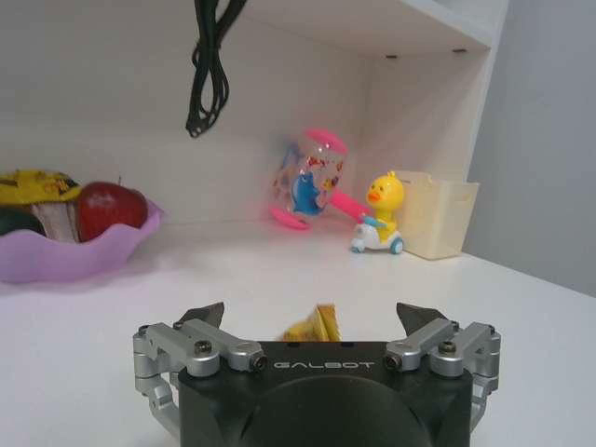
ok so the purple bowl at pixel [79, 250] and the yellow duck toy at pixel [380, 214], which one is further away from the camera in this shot yellow duck toy
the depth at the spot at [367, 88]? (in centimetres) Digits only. 77.2
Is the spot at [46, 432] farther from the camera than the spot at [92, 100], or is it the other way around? spot at [92, 100]
